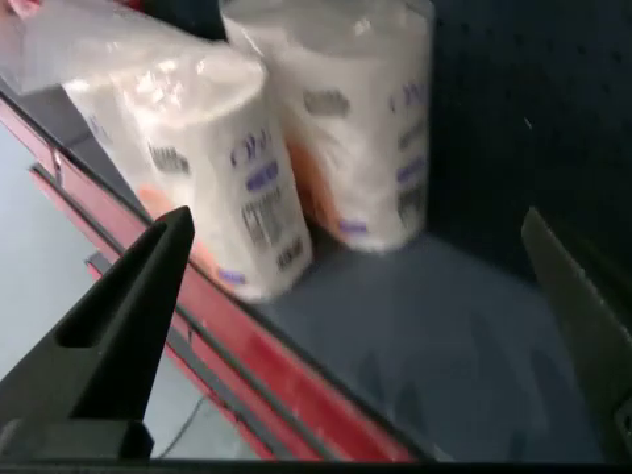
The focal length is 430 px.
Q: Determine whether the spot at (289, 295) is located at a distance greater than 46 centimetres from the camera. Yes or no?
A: no
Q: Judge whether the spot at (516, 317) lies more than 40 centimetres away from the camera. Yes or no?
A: no
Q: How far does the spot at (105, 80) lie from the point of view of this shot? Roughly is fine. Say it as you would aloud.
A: twenty-five centimetres
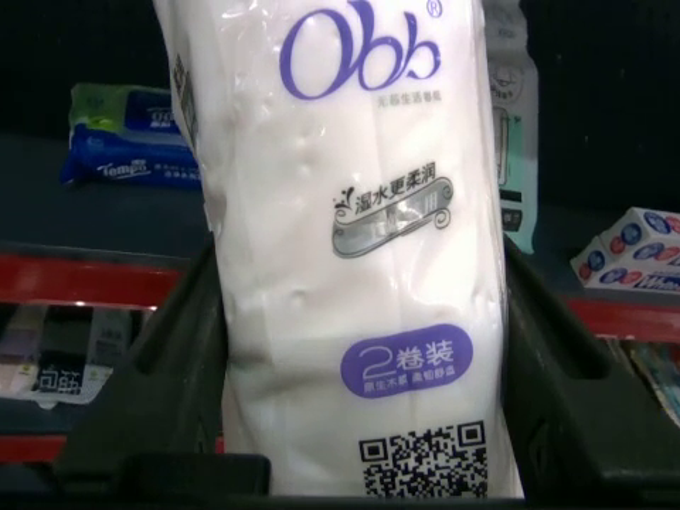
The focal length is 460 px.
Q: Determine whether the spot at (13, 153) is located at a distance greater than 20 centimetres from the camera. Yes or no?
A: yes
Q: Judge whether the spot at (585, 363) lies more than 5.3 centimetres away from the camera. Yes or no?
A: yes
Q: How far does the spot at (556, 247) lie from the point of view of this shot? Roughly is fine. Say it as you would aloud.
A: fifty-two centimetres
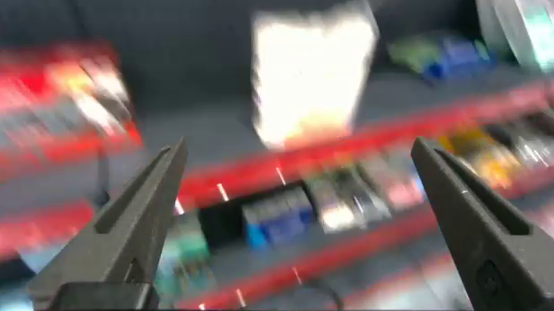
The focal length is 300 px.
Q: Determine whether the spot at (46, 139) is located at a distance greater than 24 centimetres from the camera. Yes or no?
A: yes
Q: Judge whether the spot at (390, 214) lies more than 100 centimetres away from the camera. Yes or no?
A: no
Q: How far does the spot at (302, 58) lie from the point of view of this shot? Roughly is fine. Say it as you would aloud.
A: thirty-five centimetres
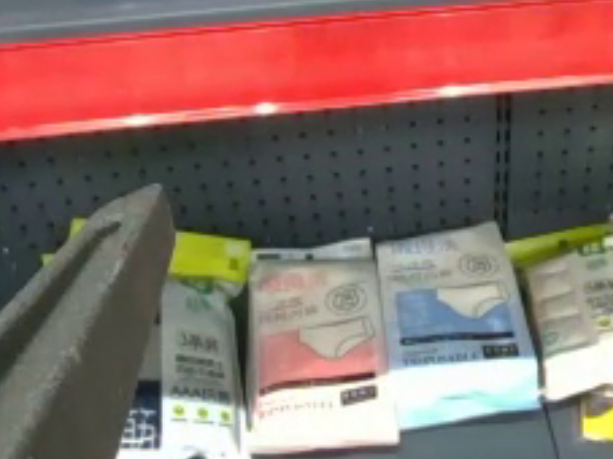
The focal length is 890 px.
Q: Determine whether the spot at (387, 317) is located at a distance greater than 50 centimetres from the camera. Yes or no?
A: yes
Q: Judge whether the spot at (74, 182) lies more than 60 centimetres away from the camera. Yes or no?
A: yes
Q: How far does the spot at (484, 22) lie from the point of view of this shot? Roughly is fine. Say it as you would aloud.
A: thirty-seven centimetres
